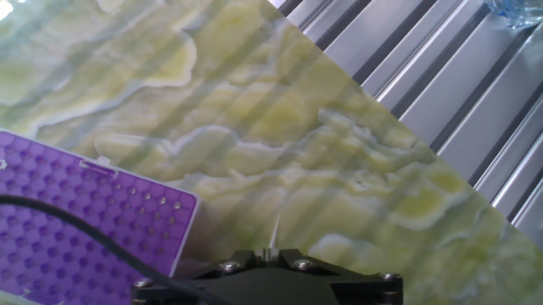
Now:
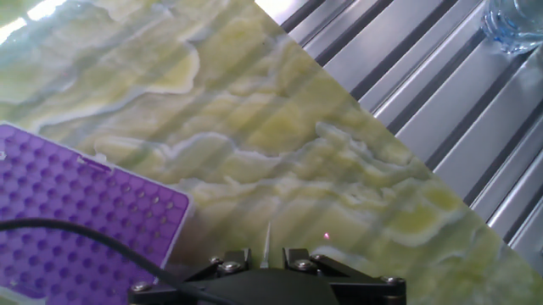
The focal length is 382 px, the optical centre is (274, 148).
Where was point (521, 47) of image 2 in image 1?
[526, 22]
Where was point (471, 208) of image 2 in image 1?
[475, 189]
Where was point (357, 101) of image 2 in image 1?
[360, 85]
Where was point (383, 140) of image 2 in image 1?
[387, 124]
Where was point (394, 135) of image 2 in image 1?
[397, 119]
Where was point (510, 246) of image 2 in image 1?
[513, 224]
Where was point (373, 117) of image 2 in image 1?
[376, 101]
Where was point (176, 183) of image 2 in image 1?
[181, 179]
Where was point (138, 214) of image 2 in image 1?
[146, 216]
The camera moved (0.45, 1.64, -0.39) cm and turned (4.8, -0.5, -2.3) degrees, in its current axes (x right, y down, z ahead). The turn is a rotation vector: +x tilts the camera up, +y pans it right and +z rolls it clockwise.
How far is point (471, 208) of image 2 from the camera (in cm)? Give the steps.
In image 1: (475, 189)
Lens distortion: small
Corrected for the turn = (475, 189) rotated by (-4.8, 0.5, 2.3) degrees = (480, 230)
Shift in y = 230 - 208 = 22 px
Pixels from centre = 230 - 148 = 82 px
Depth = (focal length * move down - pixels from centre * move ahead) / shift = (382 * 1.64 - 82 * (-0.39)) / 22 = (626.48 - (-31.98)) / 22 = 658.46 / 22 = 29.9 cm
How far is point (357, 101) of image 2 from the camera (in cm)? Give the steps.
In image 1: (360, 85)
Lens distortion: small
Corrected for the turn = (360, 85) rotated by (-4.8, 0.5, 2.3) degrees = (364, 121)
Shift in y = 121 - 101 = 20 px
Pixels from centre = 121 - 148 = -27 px
Depth = (focal length * move down - pixels from centre * move ahead) / shift = (382 * 1.64 - (-27) * (-0.39)) / 20 = (626.48 - 10.53) / 20 = 615.95 / 20 = 30.8 cm
